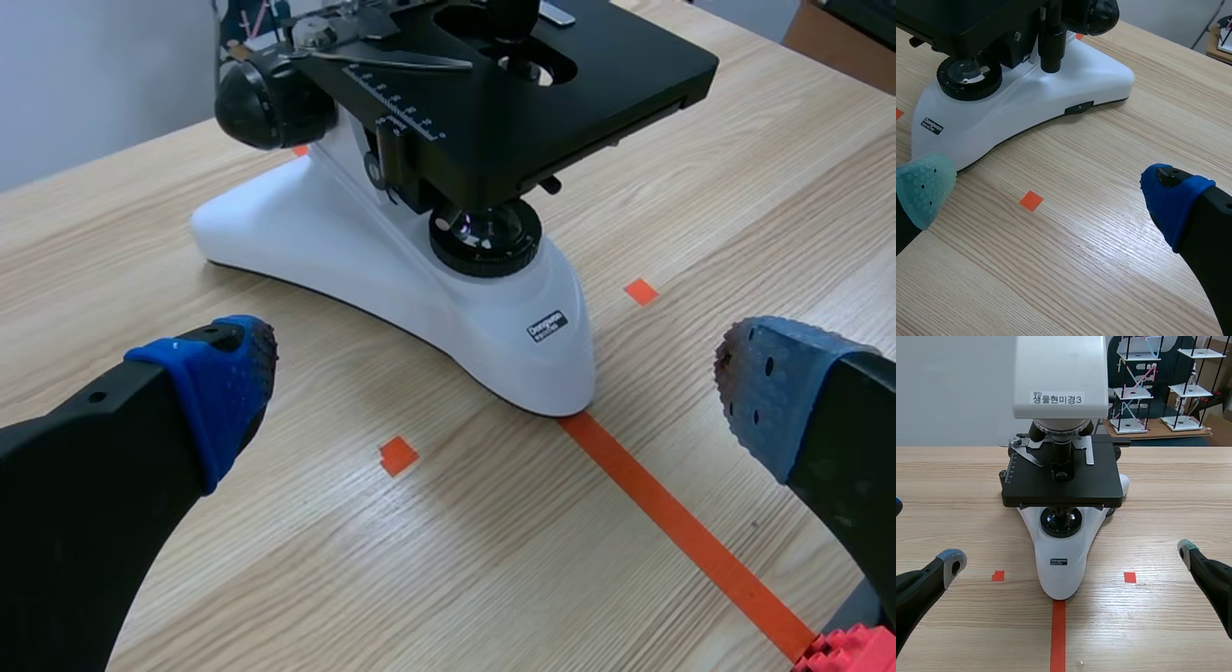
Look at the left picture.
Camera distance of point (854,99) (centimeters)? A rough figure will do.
56
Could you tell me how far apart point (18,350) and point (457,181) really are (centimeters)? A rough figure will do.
34
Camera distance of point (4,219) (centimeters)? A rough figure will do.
43
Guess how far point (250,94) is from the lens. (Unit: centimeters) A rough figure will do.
29
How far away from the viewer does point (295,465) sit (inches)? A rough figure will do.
13
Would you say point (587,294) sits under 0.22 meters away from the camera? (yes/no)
no
